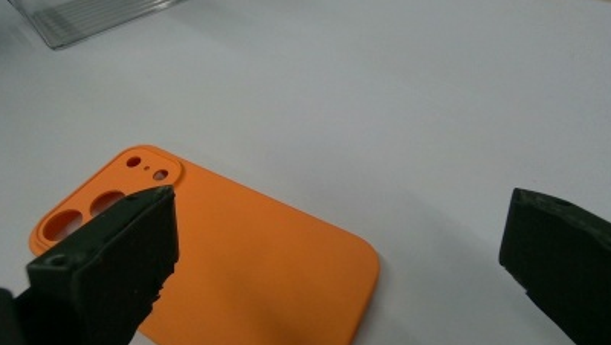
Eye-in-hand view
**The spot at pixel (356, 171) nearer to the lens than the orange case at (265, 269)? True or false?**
false

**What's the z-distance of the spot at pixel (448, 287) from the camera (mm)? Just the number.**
136

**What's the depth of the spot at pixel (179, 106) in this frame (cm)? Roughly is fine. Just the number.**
22

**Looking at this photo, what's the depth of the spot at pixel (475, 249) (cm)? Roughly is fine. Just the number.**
15

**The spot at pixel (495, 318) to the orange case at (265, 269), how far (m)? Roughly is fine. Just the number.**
0.09

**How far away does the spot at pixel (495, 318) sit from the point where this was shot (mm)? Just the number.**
127

